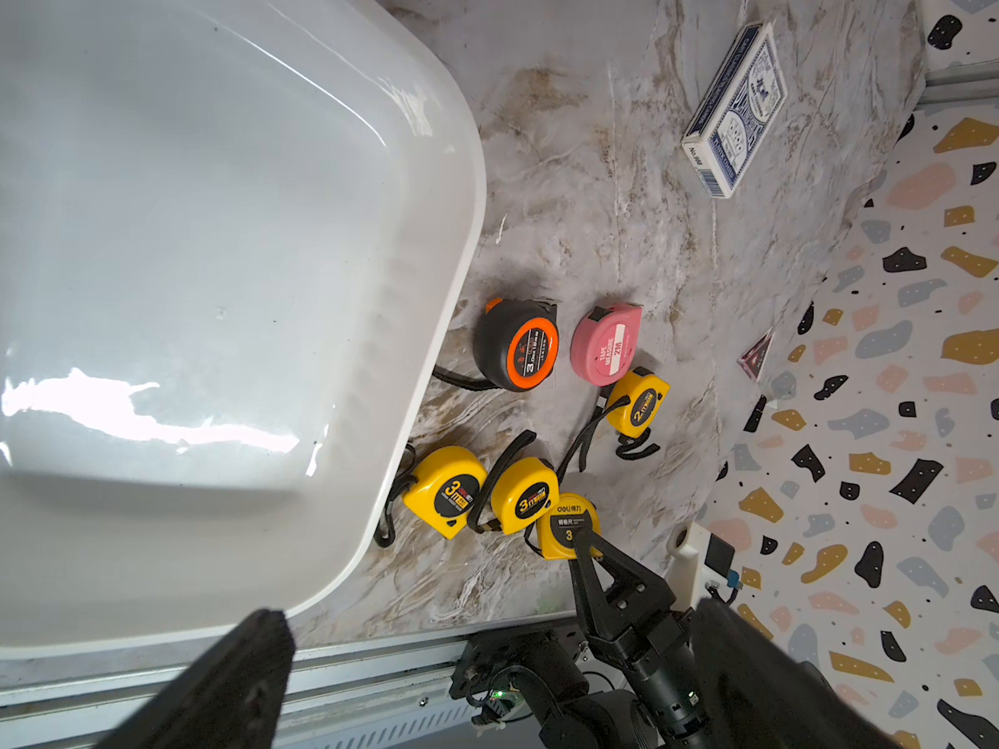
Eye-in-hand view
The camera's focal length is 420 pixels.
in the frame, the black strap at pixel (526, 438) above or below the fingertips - Above
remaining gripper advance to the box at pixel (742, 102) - 31.1 centimeters
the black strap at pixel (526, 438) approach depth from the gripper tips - 20.6 centimeters
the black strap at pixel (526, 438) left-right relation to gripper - Right
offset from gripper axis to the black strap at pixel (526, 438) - Right 2.6 centimeters and down 8.6 centimeters
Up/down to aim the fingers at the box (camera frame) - Up
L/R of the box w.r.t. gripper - Right
